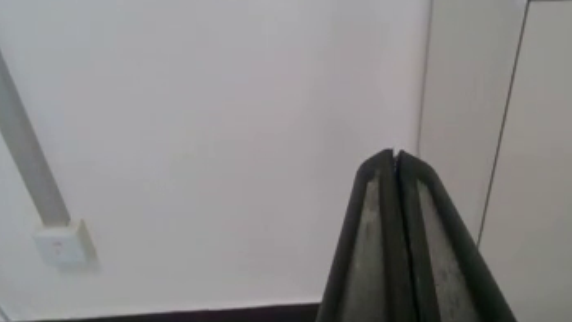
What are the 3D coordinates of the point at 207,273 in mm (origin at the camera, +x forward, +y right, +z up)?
(824, -116, -171)

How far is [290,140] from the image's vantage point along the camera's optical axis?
69.6 cm

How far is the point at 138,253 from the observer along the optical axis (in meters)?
0.80

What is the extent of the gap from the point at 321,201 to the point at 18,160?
1.251 feet

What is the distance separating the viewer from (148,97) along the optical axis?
2.174ft

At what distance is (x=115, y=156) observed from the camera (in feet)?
2.32

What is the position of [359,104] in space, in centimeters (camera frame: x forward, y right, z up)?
(66.8, 9.2, 7.1)

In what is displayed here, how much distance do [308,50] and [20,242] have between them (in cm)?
48.6

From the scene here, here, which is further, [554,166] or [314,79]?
[314,79]

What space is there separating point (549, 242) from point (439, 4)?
268 millimetres

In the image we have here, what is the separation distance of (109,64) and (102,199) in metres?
0.20

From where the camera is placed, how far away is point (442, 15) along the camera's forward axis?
1.798ft

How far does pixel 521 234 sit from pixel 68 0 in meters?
0.52

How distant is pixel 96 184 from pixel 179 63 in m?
0.21

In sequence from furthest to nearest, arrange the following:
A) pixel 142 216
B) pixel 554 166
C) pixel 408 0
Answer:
pixel 142 216, pixel 408 0, pixel 554 166

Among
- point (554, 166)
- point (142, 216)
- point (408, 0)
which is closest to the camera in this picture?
point (554, 166)

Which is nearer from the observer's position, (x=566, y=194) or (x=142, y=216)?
(x=566, y=194)

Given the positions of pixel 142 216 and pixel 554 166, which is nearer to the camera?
pixel 554 166

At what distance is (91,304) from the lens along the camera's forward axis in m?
0.86

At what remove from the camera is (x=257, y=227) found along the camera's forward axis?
77.6cm

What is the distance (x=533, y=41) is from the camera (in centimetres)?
35.8

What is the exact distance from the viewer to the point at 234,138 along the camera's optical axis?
0.69 m

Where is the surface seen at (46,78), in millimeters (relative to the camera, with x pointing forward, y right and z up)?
(649, -269, 93)
